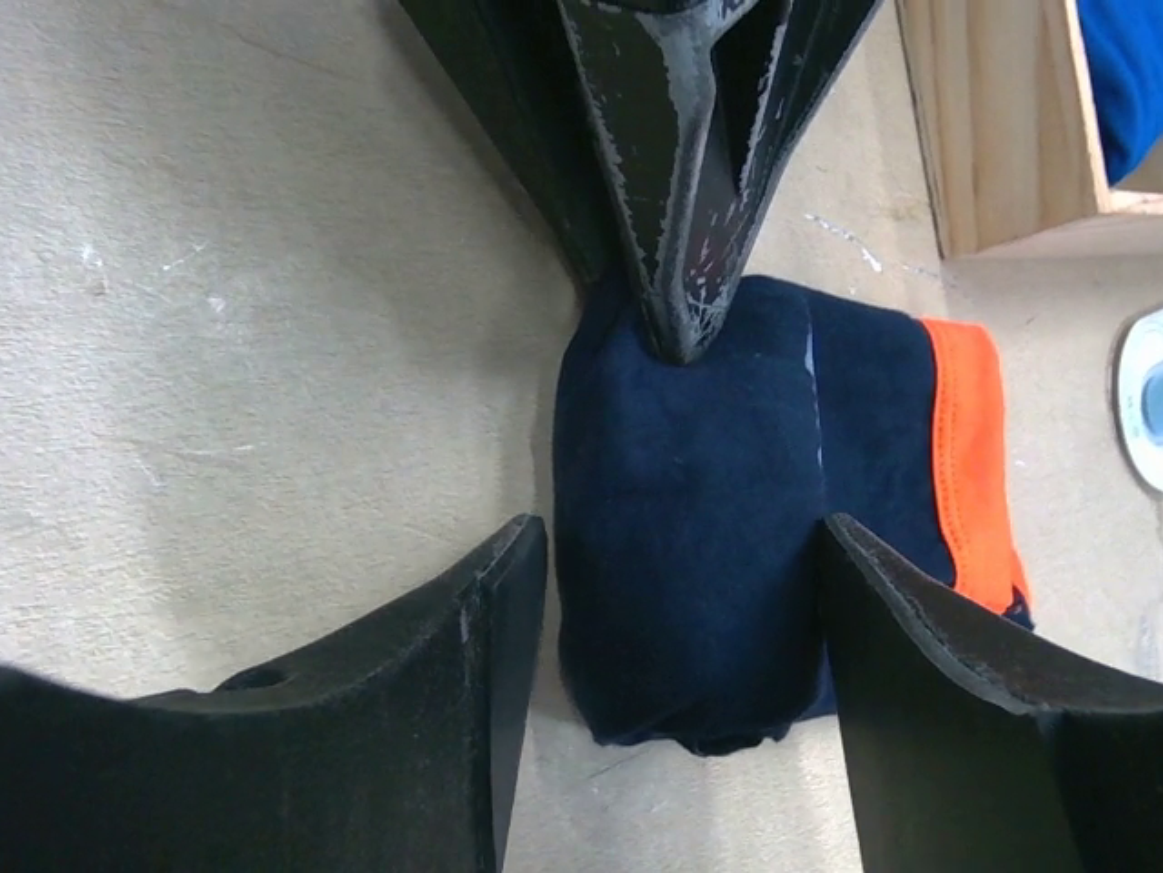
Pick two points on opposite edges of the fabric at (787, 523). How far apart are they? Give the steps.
Physical size: about 8.9 cm
Opposite edges: (772, 281), (799, 717)
Size in the image = sqrt((799 - 772)^2 + (717 - 281)^2) = 437 px
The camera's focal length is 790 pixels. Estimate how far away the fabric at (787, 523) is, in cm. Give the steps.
Distance = focal length * physical size / size in the image = 790 * 8.9 / 437 = 16.1 cm
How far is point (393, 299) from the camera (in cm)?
14.5
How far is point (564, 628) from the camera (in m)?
0.146
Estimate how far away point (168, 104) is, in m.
0.127
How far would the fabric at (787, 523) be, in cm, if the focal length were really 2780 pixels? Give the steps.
Distance = focal length * physical size / size in the image = 2780 * 8.9 / 437 = 56.6 cm
